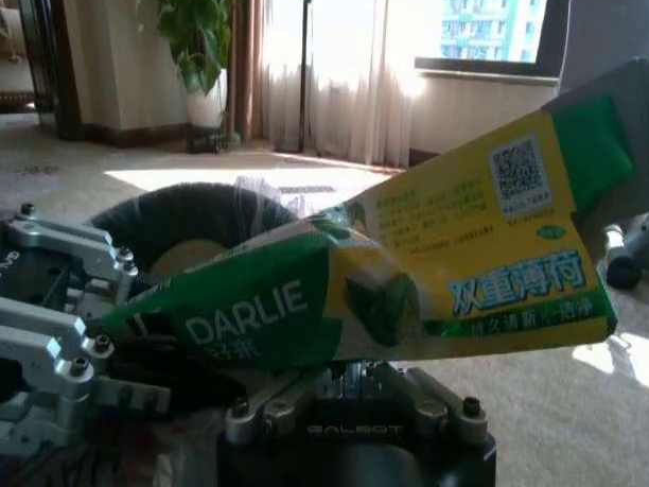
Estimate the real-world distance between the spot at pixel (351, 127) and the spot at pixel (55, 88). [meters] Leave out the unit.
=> 2.2
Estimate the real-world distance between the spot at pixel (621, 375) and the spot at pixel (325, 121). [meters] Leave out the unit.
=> 2.2
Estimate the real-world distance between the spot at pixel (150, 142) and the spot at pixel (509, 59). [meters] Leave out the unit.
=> 2.6
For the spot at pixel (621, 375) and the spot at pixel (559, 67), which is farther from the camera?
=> spot at pixel (559, 67)
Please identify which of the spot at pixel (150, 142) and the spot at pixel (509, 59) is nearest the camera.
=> spot at pixel (509, 59)
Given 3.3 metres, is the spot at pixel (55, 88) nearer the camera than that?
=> yes
